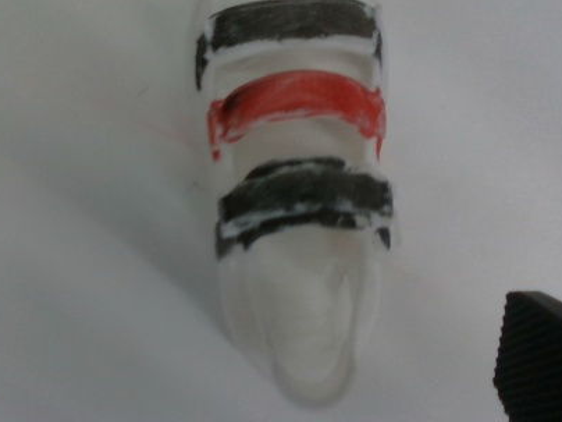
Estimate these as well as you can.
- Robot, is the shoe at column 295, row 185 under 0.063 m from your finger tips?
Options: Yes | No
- Yes
